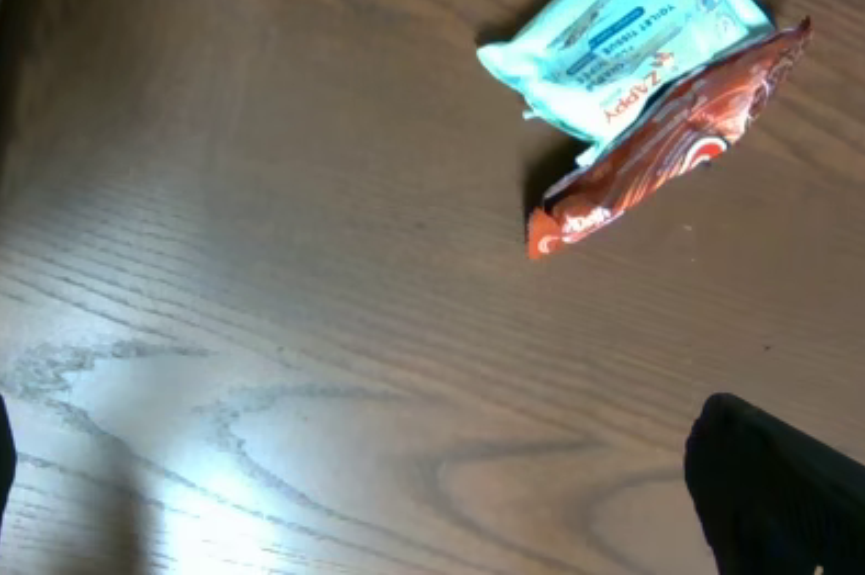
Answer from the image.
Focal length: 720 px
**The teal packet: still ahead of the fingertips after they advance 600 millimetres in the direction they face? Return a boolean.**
false

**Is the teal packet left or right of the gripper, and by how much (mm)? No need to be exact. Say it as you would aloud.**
one hundred forty-eight millimetres to the right

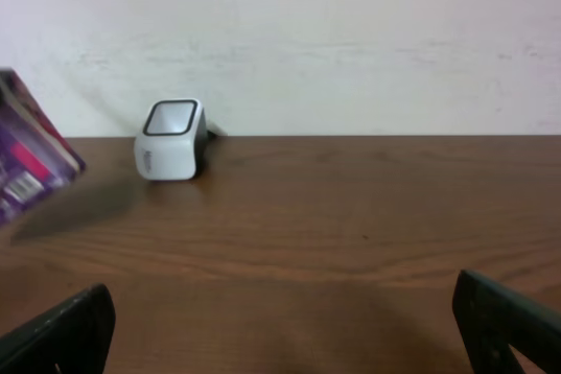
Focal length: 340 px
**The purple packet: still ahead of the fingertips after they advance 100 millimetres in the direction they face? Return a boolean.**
true

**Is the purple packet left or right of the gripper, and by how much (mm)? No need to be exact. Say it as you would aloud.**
two hundred thirty-six millimetres to the left

